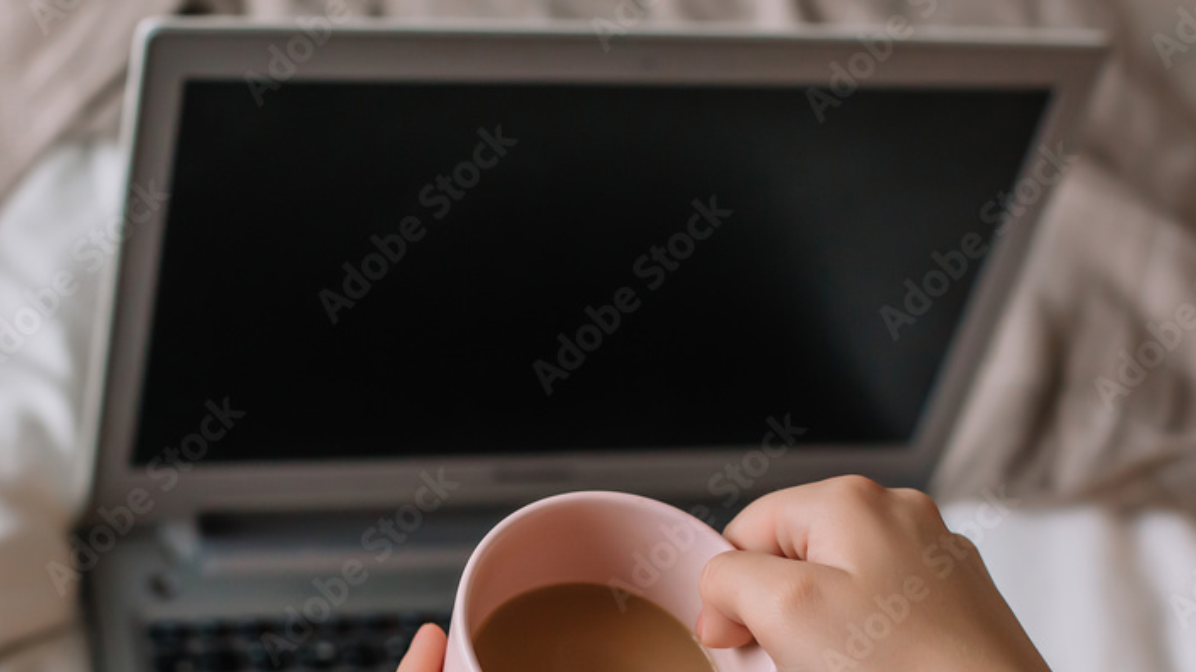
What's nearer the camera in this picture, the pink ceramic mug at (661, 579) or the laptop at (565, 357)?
The pink ceramic mug

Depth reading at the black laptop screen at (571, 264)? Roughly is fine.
Roughly 641mm

